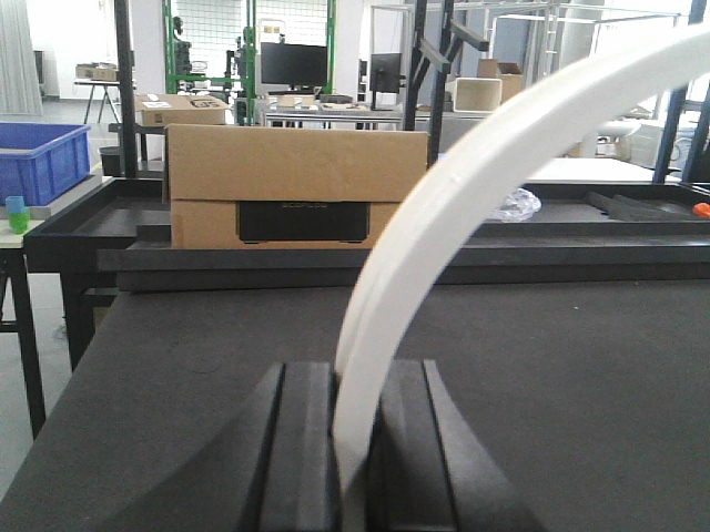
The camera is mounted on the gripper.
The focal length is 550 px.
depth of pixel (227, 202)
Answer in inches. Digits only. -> 37.5
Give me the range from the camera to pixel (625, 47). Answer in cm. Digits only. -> 8.3
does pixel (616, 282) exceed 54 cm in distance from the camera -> yep
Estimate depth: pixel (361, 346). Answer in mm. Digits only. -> 85
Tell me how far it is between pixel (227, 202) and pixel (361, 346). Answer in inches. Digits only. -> 35.2
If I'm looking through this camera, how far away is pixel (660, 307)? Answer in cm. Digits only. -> 100.5
